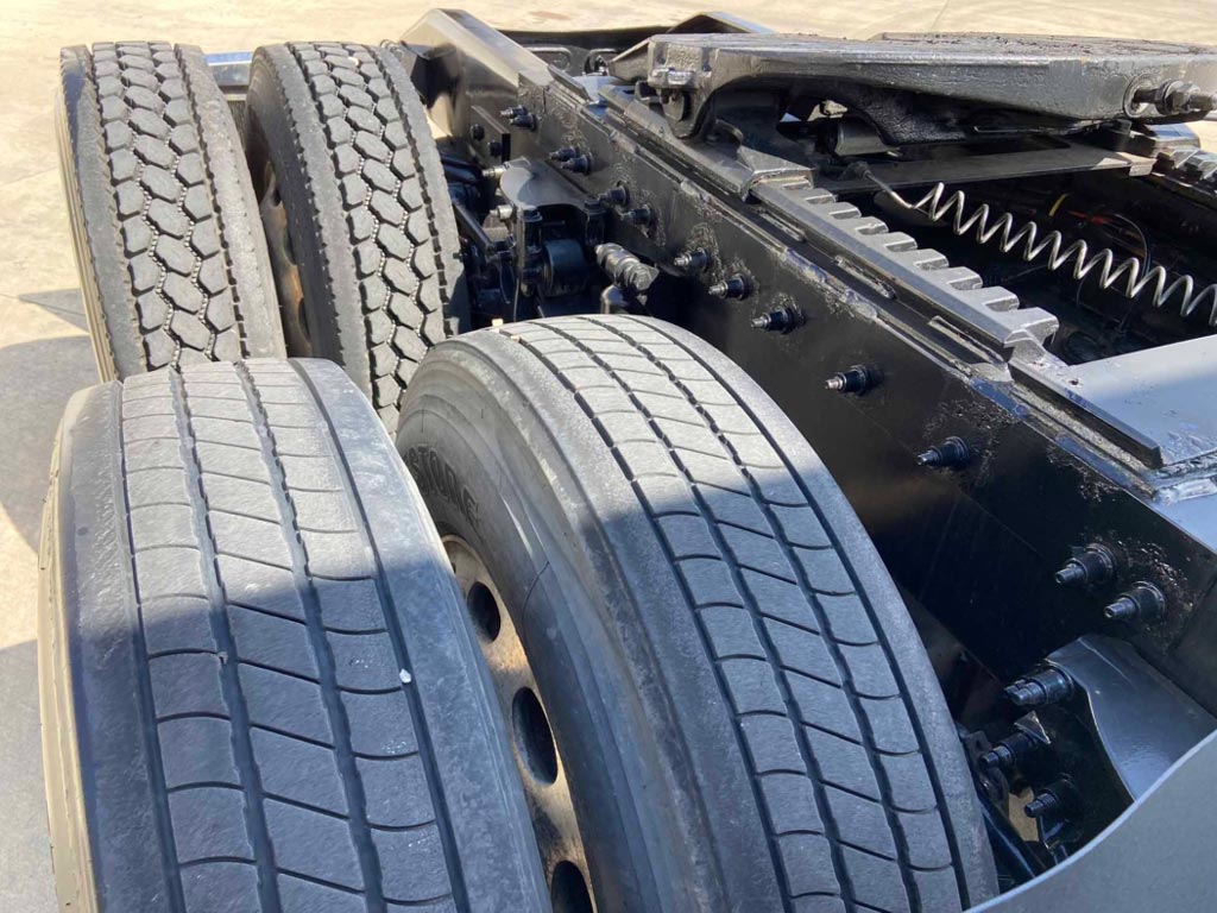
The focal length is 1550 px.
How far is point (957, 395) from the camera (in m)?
1.503
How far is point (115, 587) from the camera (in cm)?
133.2
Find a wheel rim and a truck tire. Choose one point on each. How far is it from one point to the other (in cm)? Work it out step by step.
Wheel rim: at (285, 269), depth ≈ 229.1 cm
Truck tire: at (355, 211), depth ≈ 206.7 cm
Offset across the image ≈ 15.0 cm
Depth offset = 229.1 - 206.7 = 22.4 cm
Total distance = √(offset across the image² + depth offset²) = √(15.0² + 22.4²) = 27.0 cm
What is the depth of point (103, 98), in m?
2.070
